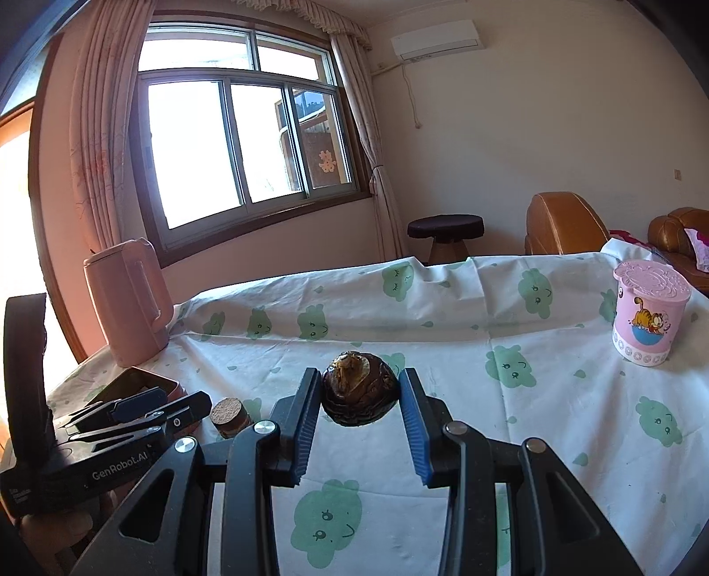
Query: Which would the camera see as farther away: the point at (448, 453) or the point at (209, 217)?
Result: point at (209, 217)
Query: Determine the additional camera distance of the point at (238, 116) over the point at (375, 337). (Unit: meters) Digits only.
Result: 0.93
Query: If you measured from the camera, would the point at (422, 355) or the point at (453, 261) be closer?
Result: point at (422, 355)
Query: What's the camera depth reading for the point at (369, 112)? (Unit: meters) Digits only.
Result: 1.88
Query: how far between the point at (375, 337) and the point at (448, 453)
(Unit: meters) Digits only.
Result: 0.26
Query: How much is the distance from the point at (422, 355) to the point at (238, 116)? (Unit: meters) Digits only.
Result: 1.75
